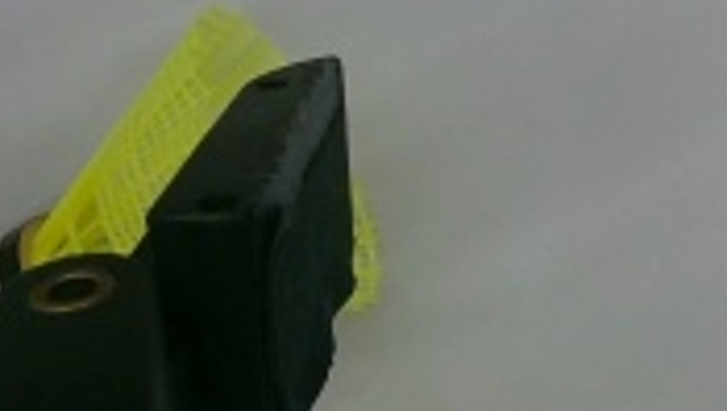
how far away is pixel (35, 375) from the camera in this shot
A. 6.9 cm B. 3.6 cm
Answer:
A.
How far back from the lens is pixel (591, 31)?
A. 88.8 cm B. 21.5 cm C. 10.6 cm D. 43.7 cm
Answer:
B.
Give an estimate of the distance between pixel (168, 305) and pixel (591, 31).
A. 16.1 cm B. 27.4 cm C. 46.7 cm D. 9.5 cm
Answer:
A.
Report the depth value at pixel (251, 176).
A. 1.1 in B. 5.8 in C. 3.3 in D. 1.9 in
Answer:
C.
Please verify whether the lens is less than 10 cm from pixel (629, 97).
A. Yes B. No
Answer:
B.
